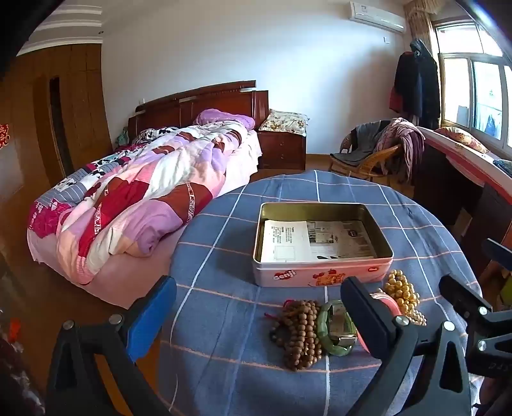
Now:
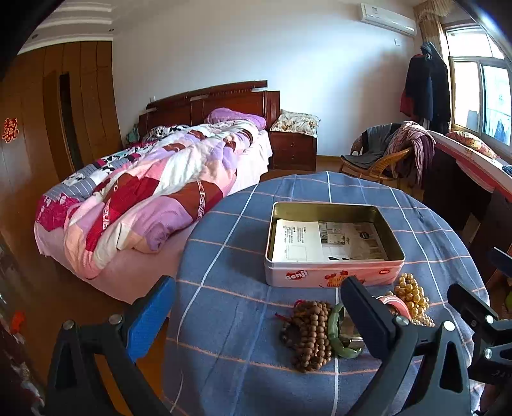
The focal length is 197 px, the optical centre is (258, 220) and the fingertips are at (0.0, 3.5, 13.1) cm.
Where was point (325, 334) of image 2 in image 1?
[315, 332]
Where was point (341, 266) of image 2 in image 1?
[329, 265]
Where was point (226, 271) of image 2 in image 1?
[215, 273]
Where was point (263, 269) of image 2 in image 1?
[252, 270]
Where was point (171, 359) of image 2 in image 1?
[165, 361]
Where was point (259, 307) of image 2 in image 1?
[248, 308]
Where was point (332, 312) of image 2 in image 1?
[321, 311]
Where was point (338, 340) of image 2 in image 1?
[327, 338]
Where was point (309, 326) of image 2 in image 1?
[298, 325]
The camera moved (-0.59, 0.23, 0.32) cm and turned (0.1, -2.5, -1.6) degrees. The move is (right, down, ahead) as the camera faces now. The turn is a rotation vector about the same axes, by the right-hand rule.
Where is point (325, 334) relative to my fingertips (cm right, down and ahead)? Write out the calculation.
Match in image 1: (315, 332)
Lens distortion: too large to triangulate
Estimated depth ≈ 17.2 cm
Right of the camera ≈ 7.0 cm
Down from the camera ≈ 11.8 cm
From the fingertips = (right, down, depth) - fingertips = (7.0, 11.8, 17.2) - (0.0, 3.5, 13.1) = (7.0, 8.3, 4.1) cm
Would closing now pinch that exact spot? no
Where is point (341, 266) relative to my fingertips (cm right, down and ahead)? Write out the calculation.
Match in image 1: (329, 265)
Lens distortion: small
Without the rotation = (329, 265) rotated by (-0.1, 2.5, 1.6) degrees = (338, 268)
Parallax in x = 338 - 341 = -3 px, too small to triangulate
Estimated depth ≈ 22.1 cm
Right of the camera ≈ 10.2 cm
Down from the camera ≈ 5.6 cm
From the fingertips = (right, down, depth) - fingertips = (10.2, 5.6, 22.1) - (0.0, 3.5, 13.1) = (10.2, 2.1, 9.0) cm
Would closing now pinch that exact spot? no
